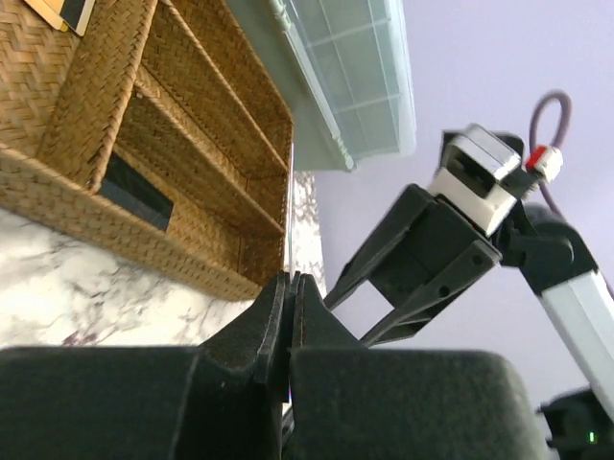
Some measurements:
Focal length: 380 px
The z-distance from the camera to the spot at column 32, row 304 is 8.6 in.
The z-distance from the camera to the spot at column 16, row 404 is 1.2 in.
The z-distance from the camera to the spot at column 81, row 98 is 9.2 in.
The z-distance from the camera to the spot at column 510, row 36 is 26.7 in.
The z-distance from the camera to the spot at column 68, row 242 is 9.7 in.
The z-distance from the camera to the spot at column 193, row 83 is 13.5 in.
The spot at column 458, row 310 sits 29.1 in from the camera.
The distance from the spot at column 16, row 404 to the spot at column 510, row 36 is 33.2 in.
